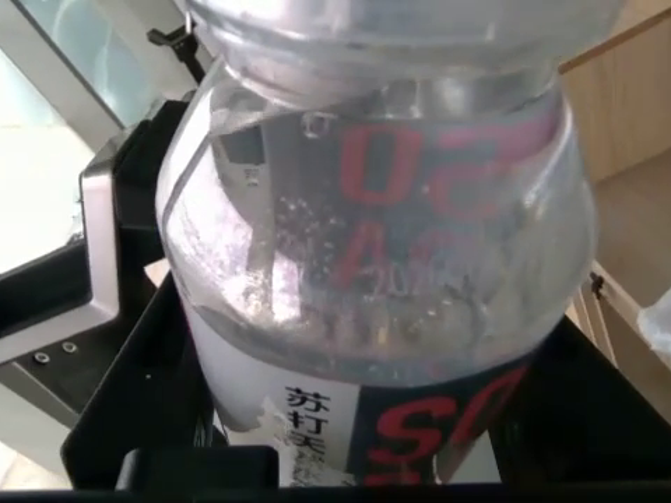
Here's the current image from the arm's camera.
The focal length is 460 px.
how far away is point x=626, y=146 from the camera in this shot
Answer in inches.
I'd say 33.2 inches.

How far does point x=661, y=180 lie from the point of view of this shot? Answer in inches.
Somewhere near 34.4 inches.

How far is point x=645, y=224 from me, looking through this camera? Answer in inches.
32.5 inches or so.

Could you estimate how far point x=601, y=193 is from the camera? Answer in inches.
35.2 inches from the camera.

